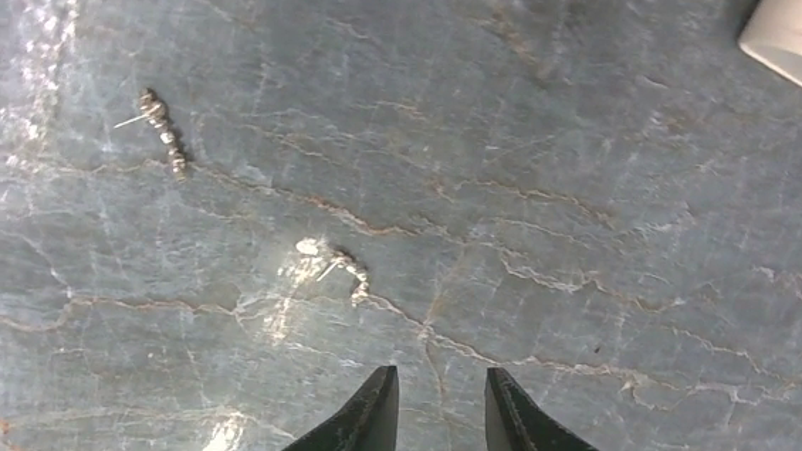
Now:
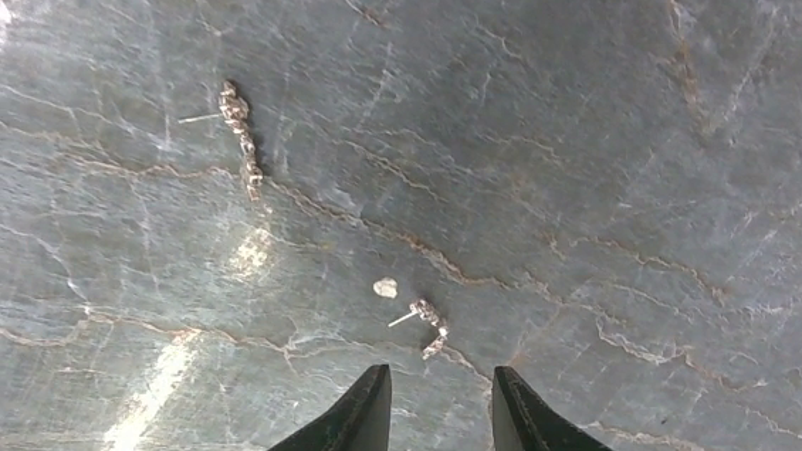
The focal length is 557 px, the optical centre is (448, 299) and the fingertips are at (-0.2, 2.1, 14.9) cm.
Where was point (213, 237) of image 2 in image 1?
[158, 218]
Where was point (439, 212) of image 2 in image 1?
[335, 174]
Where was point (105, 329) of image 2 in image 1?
[86, 310]
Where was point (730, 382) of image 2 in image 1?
[647, 303]
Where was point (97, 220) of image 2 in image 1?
[66, 216]
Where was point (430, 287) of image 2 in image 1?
[345, 241]
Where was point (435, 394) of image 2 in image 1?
[374, 343]
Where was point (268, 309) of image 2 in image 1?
[215, 277]
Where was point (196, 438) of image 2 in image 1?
[177, 406]
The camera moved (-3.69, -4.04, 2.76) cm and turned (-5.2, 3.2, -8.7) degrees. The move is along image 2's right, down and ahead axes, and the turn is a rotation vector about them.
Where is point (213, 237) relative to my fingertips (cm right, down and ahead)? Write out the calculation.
Same point in image 1: (158, 218)
Lens distortion: small
Without the rotation = (158, 218) rotated by (5.2, -3.2, 8.7) degrees = (131, 114)
Disparity in y = 114 − 237 = -123 px
Pixels from centre = 114 − 299 = -185 px
Depth = (focal length × move down − pixels from centre × move ahead) ÷ disparity = (557 × (-4.04) − (-185) × 2.76) ÷ (-123) = (-2250.28 − (-510.6)) ÷ (-123) = -1739.68 ÷ (-123) = 14.1 cm
Right of the camera = (x − centre x) × depth ÷ focal length = (213 − 448) × 14.1 ÷ 557 = -5.9 cm
Down from the camera = (y − centre y) × depth ÷ focal length = (237 − 299) × 14.1 ÷ 557 = -1.6 cm
From the fingertips = (right, down, depth) − fingertips = (-5.9, -1.6, 14.1) − (-0.2, 2.1, 14.9) = (-5.7, -3.7, -0.8) cm
Between the fingers? no
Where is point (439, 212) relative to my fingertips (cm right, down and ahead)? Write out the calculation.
Same point in image 1: (335, 174)
Lens distortion: small
Without the rotation = (335, 174) rotated by (5.2, -3.2, 8.7) degrees = (324, 99)
Disparity in x = 324 − 439 = -115 px
Pixels from centre = 324 − 448 = -124 px
Depth = (focal length × move right − pixels from centre × move ahead) ÷ disparity = (557 × (-3.69) − (-124) × 2.76) ÷ (-115) = (-2055.33 − (-342.24)) ÷ (-115) = -1713.09 ÷ (-115) = 14.9 cm
Right of the camera = (x − centre x) × depth ÷ focal length = (439 − 448) × 14.9 ÷ 557 = -0.2 cm
Down from the camera = (y − centre y) × depth ÷ focal length = (212 − 299) × 14.9 ÷ 557 = -2.3 cm
From the fingertips = (right, down, depth) − fingertips = (-0.2, -2.3, 14.9) − (-0.2, 2.1, 14.9) = (0.0, -4.4, 0.0) cm
Between the fingers? no
